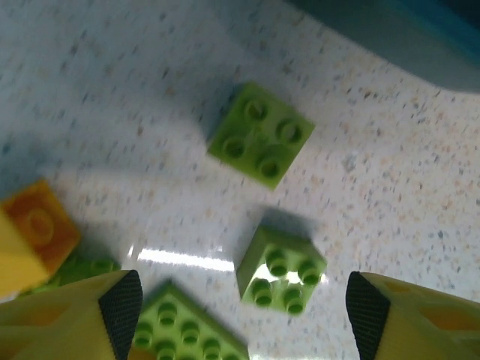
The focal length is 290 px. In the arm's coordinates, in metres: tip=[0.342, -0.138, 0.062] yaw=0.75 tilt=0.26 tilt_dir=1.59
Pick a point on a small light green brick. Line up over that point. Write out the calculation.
Small light green brick: pixel (283, 270)
Spot straight below the gripper: (226, 222)
Gap right in the picture ≈ 0.022 m
Gap up in the picture ≈ -0.015 m
Picture right, in the arm's axes = (cos(yaw), sin(yaw)) = (cos(0.75), sin(0.75)) = (0.732, 0.682)
Picture up, in the arm's axes = (-sin(yaw), cos(yaw)) = (-0.682, 0.732)
Move = gap right * picture right + gap up * picture up = 0.022 * (0.732, 0.682) + (-0.015) * (-0.682, 0.732) = (0.026, 0.004) m
New position = tip + move = (0.342, -0.138) + (0.026, 0.004) = (0.368, -0.134) m
Length of the move = sqrt(0.026^2 + 0.004^2) = 0.026 m
Already lined up (within 0.02 m)? 0.026 >= 0.02, so no
